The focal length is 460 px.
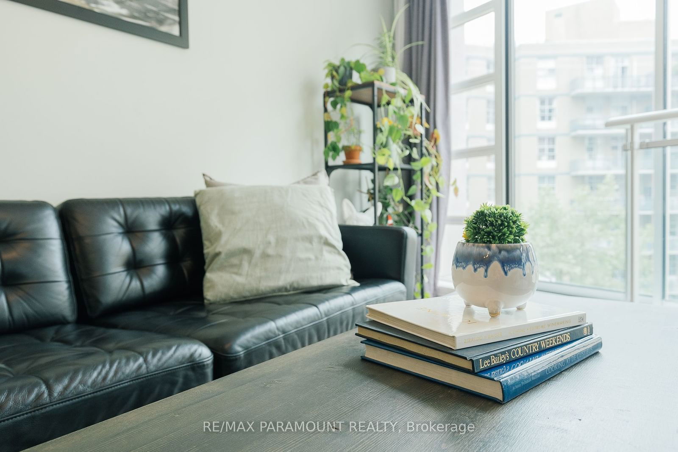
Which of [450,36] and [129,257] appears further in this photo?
[450,36]

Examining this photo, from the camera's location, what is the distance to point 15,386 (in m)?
0.88

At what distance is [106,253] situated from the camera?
1555 millimetres

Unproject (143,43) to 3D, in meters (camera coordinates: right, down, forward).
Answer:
(-0.85, -0.79, 1.98)

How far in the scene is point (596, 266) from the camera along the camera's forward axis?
2486 millimetres

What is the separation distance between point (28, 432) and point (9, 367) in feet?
0.63

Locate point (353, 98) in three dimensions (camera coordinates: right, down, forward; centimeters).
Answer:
(9, -77, 276)

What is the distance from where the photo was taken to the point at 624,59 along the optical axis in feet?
7.67

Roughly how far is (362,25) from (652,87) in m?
1.76

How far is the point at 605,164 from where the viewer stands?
2.43 meters

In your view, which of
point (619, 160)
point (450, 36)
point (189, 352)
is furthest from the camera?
point (450, 36)

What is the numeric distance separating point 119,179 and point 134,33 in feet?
2.03

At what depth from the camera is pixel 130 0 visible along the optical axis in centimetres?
190

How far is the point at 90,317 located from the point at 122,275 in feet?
0.55

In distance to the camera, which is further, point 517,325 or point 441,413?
point 517,325

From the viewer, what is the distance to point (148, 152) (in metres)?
2.02

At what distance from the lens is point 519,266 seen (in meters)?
0.79

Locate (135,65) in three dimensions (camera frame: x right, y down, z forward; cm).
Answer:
(-87, -69, 196)

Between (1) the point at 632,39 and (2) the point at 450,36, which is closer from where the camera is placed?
(1) the point at 632,39

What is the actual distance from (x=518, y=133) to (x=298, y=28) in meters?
1.47

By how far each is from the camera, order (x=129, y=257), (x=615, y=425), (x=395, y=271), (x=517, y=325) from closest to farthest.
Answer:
(x=615, y=425) → (x=517, y=325) → (x=129, y=257) → (x=395, y=271)

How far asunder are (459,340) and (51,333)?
46.7 inches

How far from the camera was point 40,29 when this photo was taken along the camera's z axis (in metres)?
1.68
